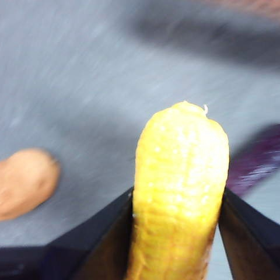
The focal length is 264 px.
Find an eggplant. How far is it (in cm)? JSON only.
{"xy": [269, 154], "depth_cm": 27.1}
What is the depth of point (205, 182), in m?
0.101
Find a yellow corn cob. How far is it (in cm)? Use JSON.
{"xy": [181, 193], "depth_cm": 9.9}
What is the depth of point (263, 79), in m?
0.340
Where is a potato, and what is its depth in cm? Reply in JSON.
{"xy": [20, 184], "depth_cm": 26.9}
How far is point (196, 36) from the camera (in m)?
0.368
